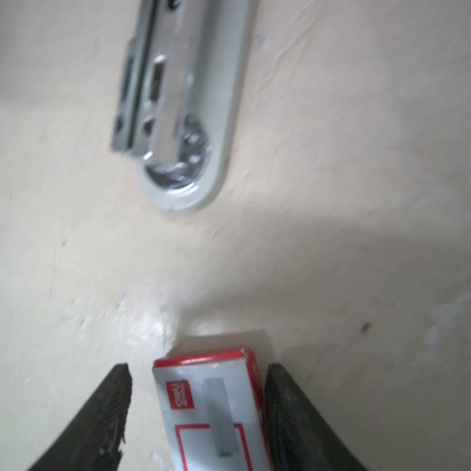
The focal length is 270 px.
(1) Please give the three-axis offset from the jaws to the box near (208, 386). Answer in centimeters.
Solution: Shift 0.5 cm to the right, 0.1 cm down and 0.0 cm back.
